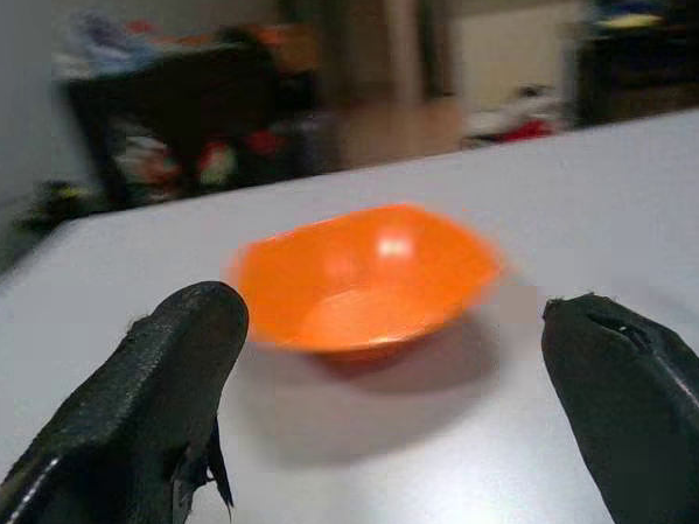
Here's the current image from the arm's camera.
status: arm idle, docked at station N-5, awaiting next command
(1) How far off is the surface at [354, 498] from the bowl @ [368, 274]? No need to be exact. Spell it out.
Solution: One hundred ninety-five millimetres
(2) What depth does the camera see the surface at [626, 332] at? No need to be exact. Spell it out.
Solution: Seventy-five millimetres
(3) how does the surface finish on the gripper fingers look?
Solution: Dark, wrinkled and a bit torn
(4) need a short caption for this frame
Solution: Orange bowl between two gripper fingers
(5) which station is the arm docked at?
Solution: Station N-5
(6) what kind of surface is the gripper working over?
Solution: It's a plain white tabletop in an indoor room.
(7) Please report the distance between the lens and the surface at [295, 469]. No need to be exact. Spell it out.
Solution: Two hundred sixty millimetres
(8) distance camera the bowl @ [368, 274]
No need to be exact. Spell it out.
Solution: Four hundred millimetres
